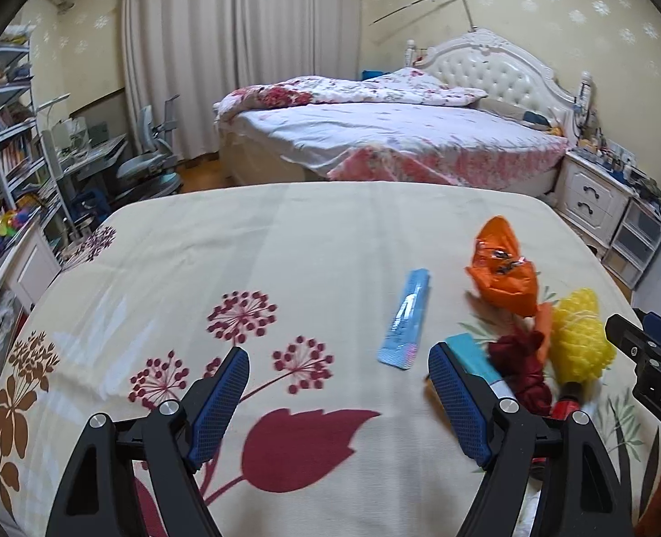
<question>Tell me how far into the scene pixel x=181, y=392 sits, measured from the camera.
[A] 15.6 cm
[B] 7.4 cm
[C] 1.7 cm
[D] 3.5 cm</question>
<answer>[A] 15.6 cm</answer>
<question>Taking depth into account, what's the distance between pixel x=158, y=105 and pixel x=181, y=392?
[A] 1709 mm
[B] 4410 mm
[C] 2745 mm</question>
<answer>[C] 2745 mm</answer>
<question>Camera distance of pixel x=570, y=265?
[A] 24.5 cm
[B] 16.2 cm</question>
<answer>[A] 24.5 cm</answer>
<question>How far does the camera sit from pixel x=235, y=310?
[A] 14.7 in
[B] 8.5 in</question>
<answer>[B] 8.5 in</answer>
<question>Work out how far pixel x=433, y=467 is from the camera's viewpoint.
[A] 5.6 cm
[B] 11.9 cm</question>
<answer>[B] 11.9 cm</answer>
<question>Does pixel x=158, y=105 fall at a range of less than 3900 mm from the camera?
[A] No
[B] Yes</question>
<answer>[B] Yes</answer>
